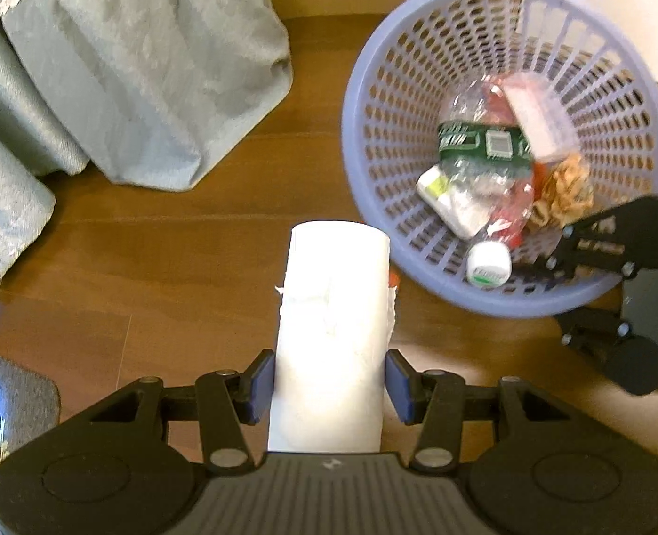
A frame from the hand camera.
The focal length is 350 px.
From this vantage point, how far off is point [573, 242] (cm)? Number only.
18.6
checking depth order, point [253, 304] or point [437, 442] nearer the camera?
point [437, 442]
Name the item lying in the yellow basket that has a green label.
A clear plastic bottle, but the basket is bluish-purple.
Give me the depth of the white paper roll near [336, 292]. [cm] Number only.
13.1
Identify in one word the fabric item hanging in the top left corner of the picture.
Curtain
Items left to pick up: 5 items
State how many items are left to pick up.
There are 5 items left to pick up.
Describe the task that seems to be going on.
The gripper seems to be picking things up off the floor and putting them in a container.
